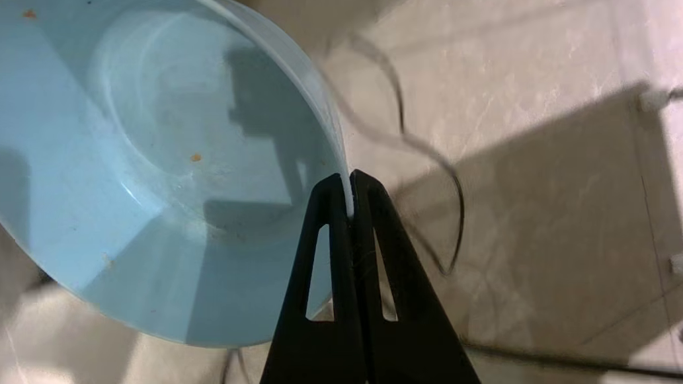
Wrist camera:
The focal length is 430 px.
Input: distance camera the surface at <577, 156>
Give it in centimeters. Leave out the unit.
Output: 84.1
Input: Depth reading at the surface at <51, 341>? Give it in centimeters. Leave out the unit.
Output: 48.4
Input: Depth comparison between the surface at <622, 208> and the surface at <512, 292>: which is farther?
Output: surface at <622, 208>
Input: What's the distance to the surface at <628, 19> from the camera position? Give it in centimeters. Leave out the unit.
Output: 91.0
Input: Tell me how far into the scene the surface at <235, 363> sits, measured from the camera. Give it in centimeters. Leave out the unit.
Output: 57.2
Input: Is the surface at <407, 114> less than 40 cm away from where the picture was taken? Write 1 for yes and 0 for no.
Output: 0
